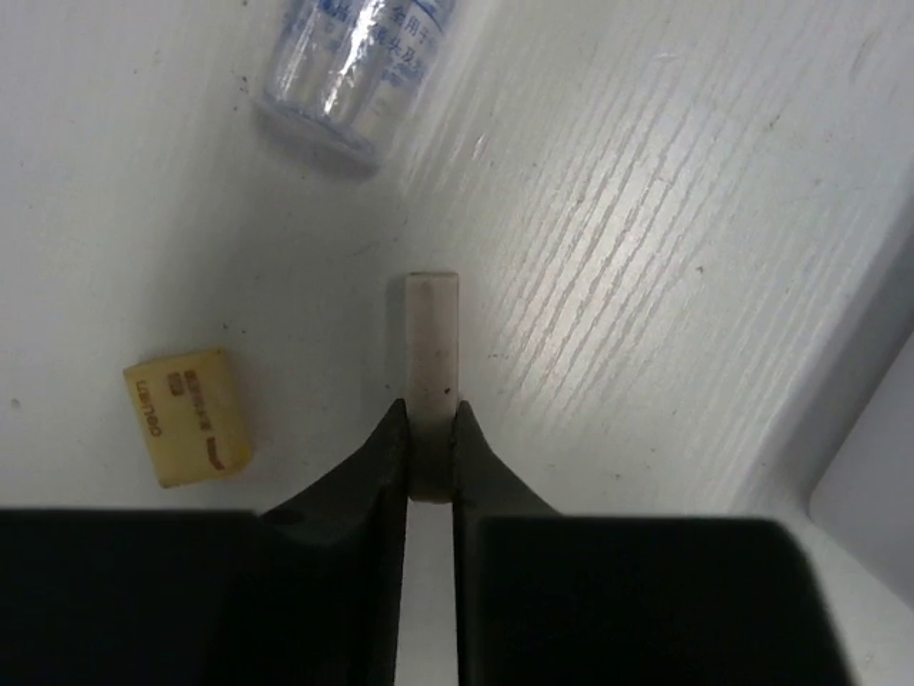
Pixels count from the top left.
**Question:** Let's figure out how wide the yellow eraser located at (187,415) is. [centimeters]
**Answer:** 2.4 cm

